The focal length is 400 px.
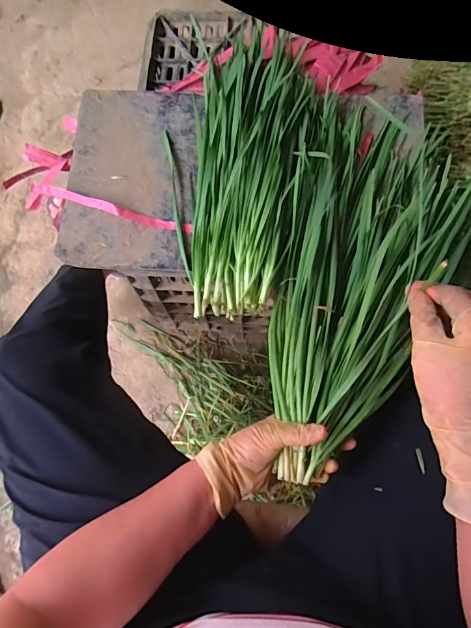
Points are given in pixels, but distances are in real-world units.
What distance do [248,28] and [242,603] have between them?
0.769 meters

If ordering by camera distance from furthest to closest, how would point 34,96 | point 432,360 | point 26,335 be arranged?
1. point 34,96
2. point 26,335
3. point 432,360

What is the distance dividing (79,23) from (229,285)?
1.023 metres

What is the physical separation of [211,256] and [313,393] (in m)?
0.190

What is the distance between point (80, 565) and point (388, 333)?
349 mm

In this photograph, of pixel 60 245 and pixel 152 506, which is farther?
pixel 60 245

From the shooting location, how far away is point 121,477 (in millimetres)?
415

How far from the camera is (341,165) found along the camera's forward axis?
0.501 m

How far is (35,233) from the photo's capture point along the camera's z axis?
87.0cm

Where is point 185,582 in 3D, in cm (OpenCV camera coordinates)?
(-4.3, 23.4, 35.1)

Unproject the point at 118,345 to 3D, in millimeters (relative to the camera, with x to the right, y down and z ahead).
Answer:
(-226, 61, 774)

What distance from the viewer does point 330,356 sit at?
41.5 cm

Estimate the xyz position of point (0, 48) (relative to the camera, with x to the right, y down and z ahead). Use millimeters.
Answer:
(-604, -682, 1033)

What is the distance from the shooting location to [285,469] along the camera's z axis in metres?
0.385

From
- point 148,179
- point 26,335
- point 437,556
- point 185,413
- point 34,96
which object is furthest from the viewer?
point 34,96

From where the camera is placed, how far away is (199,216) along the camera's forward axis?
19.53 inches

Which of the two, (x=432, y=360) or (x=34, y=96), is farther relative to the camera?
(x=34, y=96)

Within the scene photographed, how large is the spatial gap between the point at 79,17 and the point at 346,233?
1.046 meters

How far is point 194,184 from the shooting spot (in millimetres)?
515

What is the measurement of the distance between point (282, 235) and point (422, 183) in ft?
0.640

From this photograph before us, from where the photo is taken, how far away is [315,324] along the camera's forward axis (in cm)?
42.2

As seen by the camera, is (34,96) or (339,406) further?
(34,96)

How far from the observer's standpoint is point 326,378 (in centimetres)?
40.8
